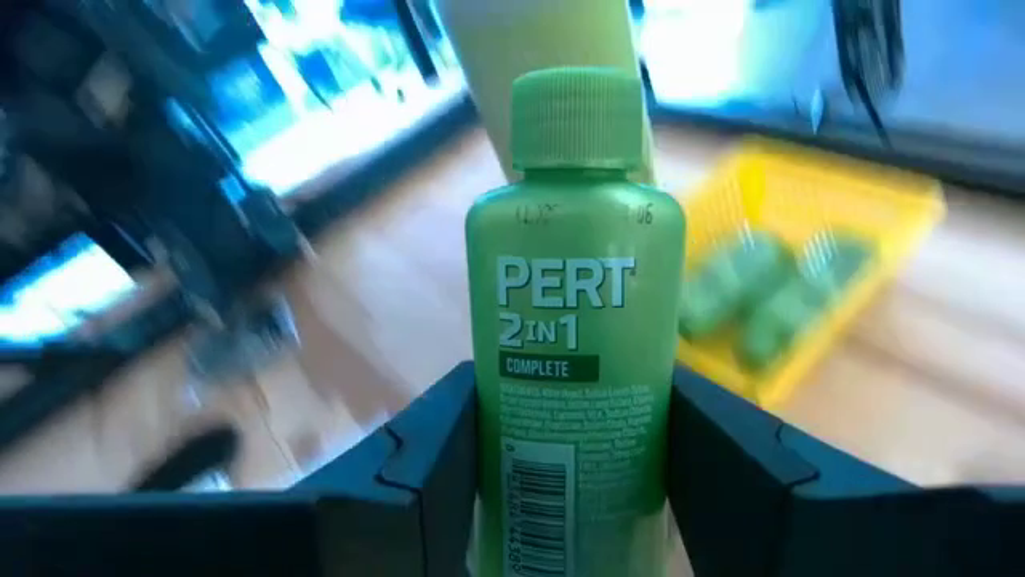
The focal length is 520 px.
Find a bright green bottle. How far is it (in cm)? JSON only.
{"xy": [574, 233], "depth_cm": 7.5}
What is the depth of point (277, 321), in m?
0.455
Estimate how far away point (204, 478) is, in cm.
35.3
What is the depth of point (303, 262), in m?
0.520
